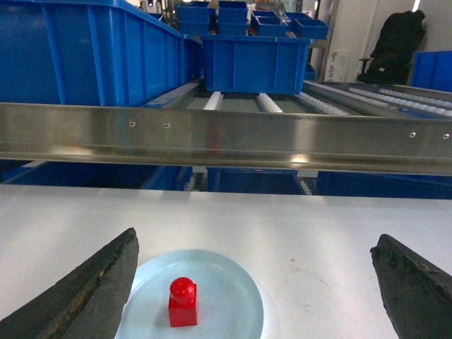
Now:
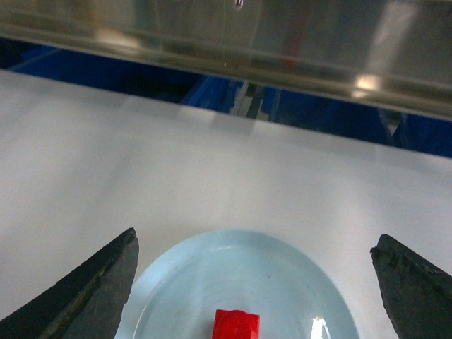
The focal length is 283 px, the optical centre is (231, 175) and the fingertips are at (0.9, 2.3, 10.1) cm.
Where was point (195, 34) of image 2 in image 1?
[144, 143]
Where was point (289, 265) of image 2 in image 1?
[217, 266]
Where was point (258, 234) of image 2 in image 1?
[196, 251]
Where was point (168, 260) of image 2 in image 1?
[138, 275]
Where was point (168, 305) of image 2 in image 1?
[141, 301]
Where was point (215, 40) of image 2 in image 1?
[157, 145]
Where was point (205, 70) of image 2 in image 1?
[153, 163]
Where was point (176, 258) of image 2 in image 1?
[143, 274]
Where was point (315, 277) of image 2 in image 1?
[233, 269]
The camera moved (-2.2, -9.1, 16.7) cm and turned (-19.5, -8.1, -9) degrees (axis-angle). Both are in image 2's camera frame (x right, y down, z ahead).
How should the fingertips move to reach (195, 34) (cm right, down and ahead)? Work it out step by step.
In image 1: (144, 143)
Lens distortion: small
Corrected for the turn = (144, 143) rotated by (19.5, 8.1, 9) degrees = (194, 29)
Parallax in y = 29 − 34 = -5 px, too small to triangulate
Depth ≈ 28.2 cm
Right of the camera ≈ -3.6 cm
Down from the camera ≈ -14.2 cm
Offset = (right, down, depth) − fingertips = (-3.6, -14.2, 28.2) − (0.9, 2.3, 10.1) = (-4.5, -16.5, 18.1) cm
Would the fingertips close on that exact spot? no
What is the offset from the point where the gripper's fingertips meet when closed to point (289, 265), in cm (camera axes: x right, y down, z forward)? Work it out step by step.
In image 1: (217, 266)
Lens distortion: small
Corrected for the turn = (217, 266) rotated by (19.5, 8.1, 9) degrees = (251, 167)
Parallax in y = 167 − 265 = -98 px
Pixels from centre = 167 − 175 = -8 px
Depth = (focal length × move down − pixels from centre × move ahead) / parallax = (283 × (-9.1) − (-8) × 16.7) / (-98) = (-2575.3 − (-133.6)) / (-98) = -2441.7 / (-98) = 24.9 cm
Right of the camera = (x − centre x) × depth / focal length = (289 − 231) × 24.9 / 283 = 5.1 cm
Down from the camera = (y − centre y) × depth / focal length = (265 − 175) × 24.9 / 283 = 7.9 cm
Offset = (right, down, depth) − fingertips = (5.1, 7.9, 24.9) − (0.9, 2.3, 10.1) = (4.2, 5.6, 14.8) cm
Would the fingertips close on that exact spot? no
